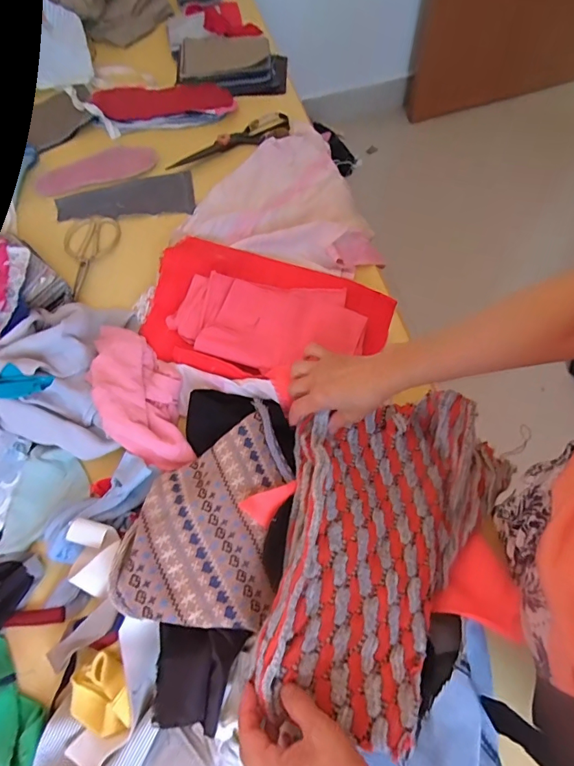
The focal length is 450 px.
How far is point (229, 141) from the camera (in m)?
0.788
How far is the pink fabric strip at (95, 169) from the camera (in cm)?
79.5
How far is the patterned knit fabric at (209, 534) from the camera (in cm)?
48.8
